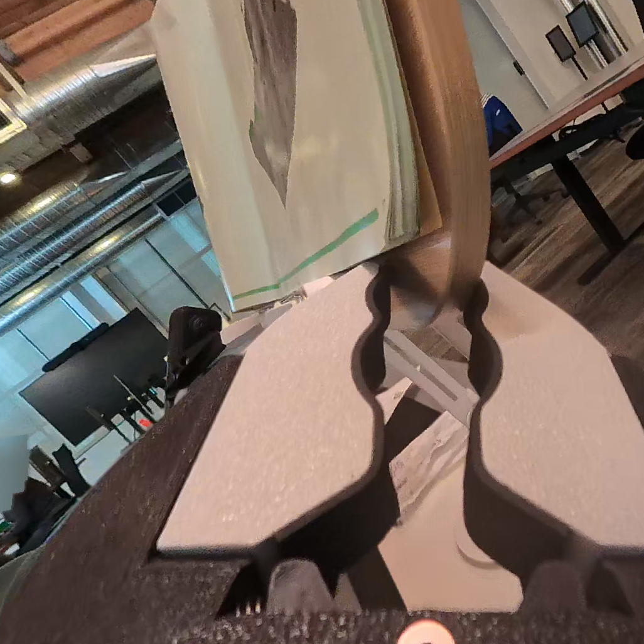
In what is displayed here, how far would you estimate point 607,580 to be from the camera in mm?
56

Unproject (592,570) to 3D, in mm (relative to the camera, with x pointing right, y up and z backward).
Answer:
(34, -31, -58)

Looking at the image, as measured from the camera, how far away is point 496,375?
0.087m

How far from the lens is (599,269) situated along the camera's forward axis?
87.19 inches

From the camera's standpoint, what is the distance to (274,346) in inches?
3.97

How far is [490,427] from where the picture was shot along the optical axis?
0.250 ft

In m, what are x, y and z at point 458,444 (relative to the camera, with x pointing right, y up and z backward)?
(0.106, -0.091, -0.369)

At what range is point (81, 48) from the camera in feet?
13.650

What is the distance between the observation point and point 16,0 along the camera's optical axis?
12.410ft

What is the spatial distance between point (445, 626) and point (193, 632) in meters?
0.026

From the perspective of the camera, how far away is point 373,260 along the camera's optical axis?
0.443 ft

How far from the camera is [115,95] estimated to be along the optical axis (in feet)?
12.508

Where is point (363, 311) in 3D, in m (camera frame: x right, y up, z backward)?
(0.010, 0.003, -0.107)
